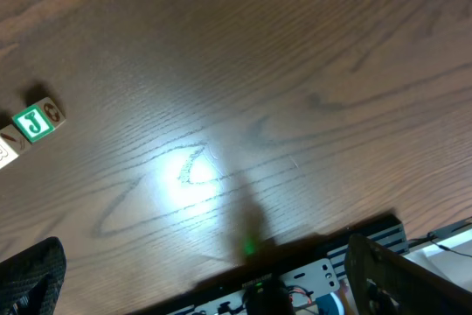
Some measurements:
Lateral shift needed to align the end effector with the Z-sided block at <6, 144>? Answer in a sentence. Answer: The horizontal offset in the image from the tool tip to the Z-sided block at <6, 144> is 195 millimetres to the left.
what sideways move puts the gripper in line with the green block at <31, 122>? Answer in a sentence. Answer: The arm's lateral step to align the jaws with the green block at <31, 122> is 164 millimetres to the left.
Determine if the end effector, advanced 300 millimetres along its pointing direction, would still be short of the green block at <31, 122>. Answer: No.
